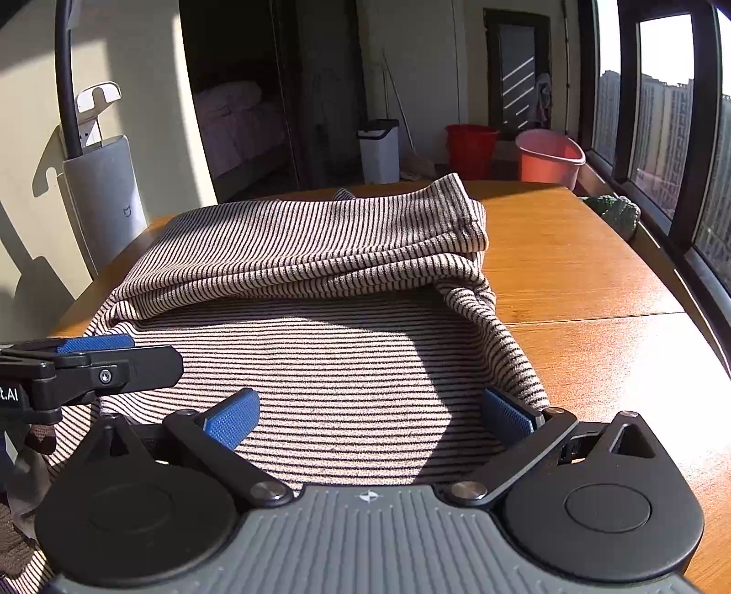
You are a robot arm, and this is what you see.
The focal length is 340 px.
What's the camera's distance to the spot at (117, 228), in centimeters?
I'd estimate 37.5 cm.
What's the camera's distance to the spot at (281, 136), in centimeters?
I'd estimate 212.3 cm.
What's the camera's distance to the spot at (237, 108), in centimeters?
I'd estimate 166.6 cm.
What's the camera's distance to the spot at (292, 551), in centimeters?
I'd estimate 4.3 cm.
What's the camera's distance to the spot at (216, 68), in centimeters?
I'd estimate 139.7 cm.
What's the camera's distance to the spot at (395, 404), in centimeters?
I'd estimate 14.5 cm.
